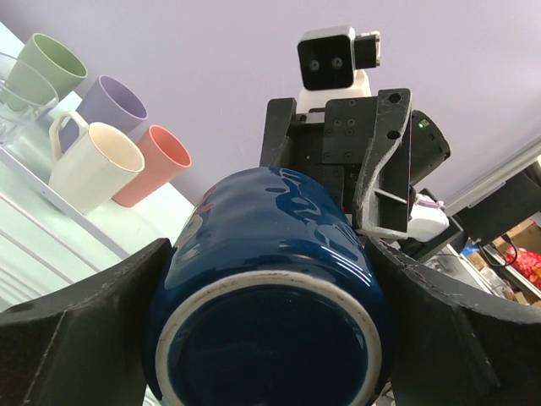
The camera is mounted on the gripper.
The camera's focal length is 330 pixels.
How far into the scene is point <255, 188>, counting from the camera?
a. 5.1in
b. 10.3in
a
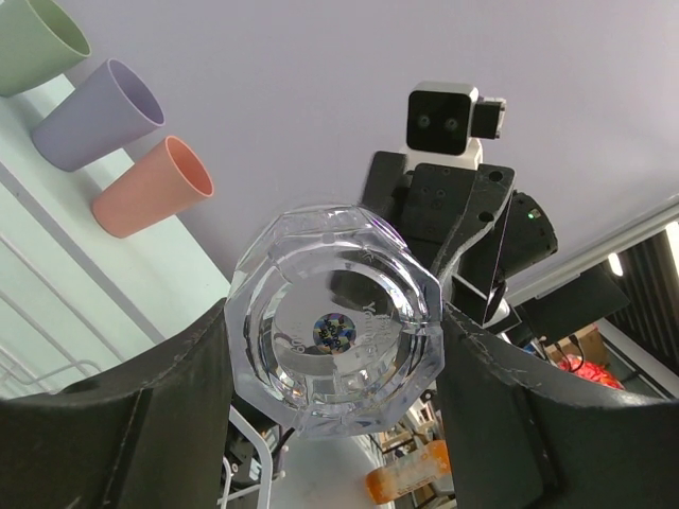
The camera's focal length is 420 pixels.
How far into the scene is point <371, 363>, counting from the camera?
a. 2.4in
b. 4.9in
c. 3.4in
b
